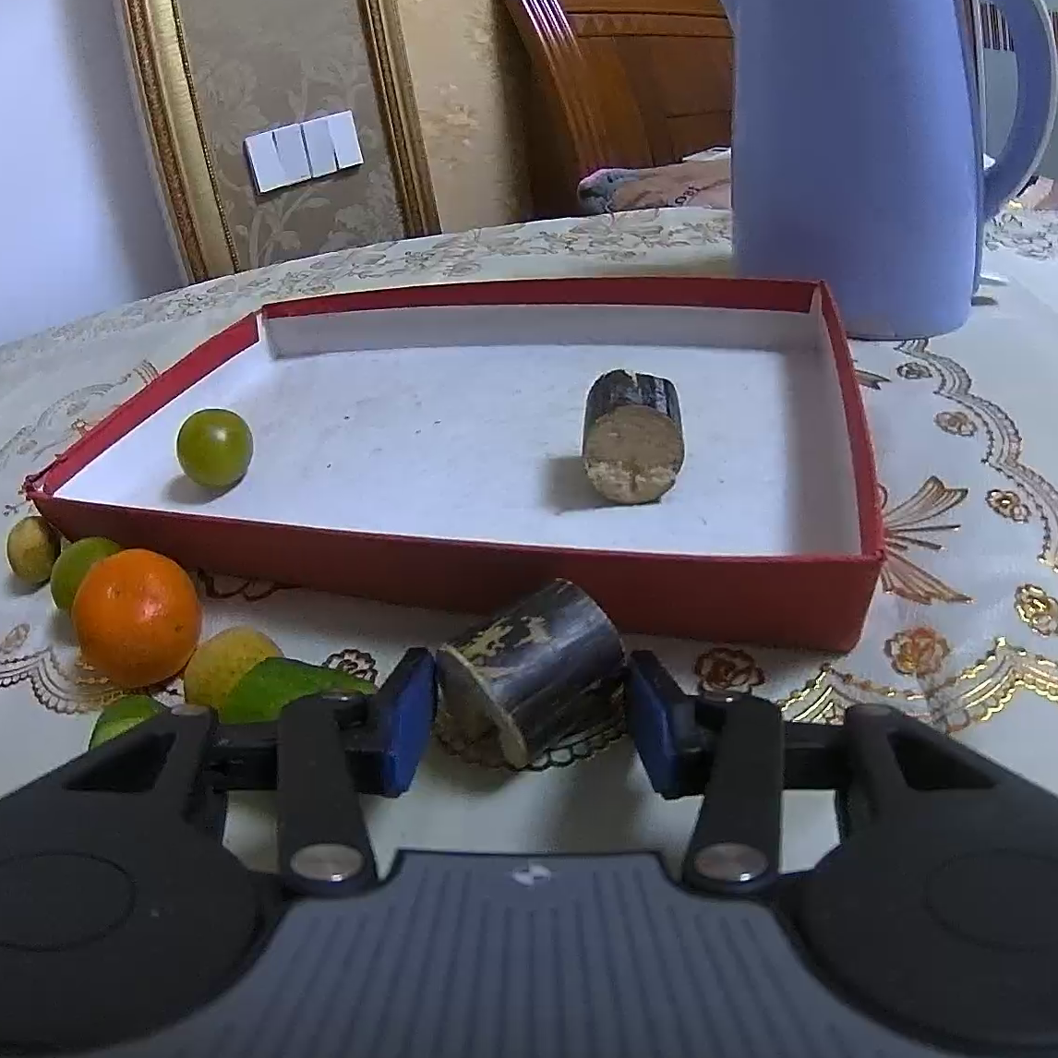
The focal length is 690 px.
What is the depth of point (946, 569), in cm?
18.1
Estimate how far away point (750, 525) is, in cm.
21.1
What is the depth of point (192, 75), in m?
0.738
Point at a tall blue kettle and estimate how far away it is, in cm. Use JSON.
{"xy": [863, 185], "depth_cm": 28.6}
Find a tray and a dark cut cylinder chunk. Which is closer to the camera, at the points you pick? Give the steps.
Tray: pixel (417, 422), depth ~ 29.9 cm
Dark cut cylinder chunk: pixel (632, 448), depth ~ 21.9 cm
Comparison: 21.9 < 29.9
Closer: dark cut cylinder chunk
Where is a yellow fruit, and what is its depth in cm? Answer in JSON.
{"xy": [32, 547], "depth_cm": 23.7}
